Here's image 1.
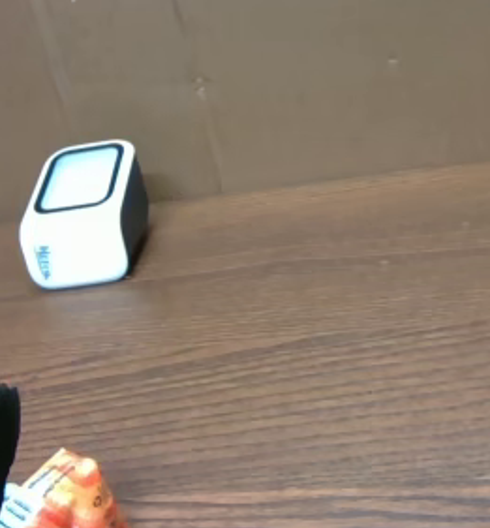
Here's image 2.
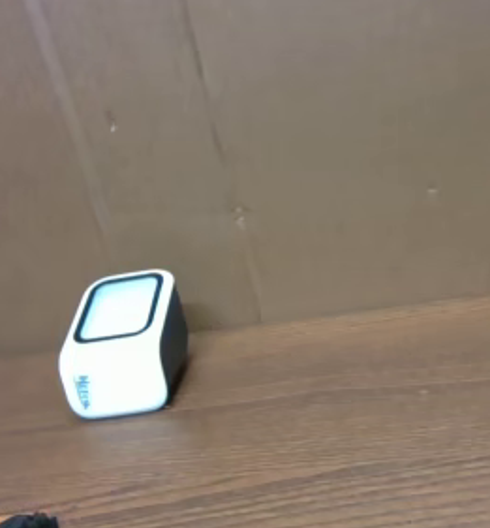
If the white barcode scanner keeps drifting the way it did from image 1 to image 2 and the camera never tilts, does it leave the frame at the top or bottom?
bottom
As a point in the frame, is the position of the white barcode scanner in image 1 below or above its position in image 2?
above
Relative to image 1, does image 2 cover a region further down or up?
up
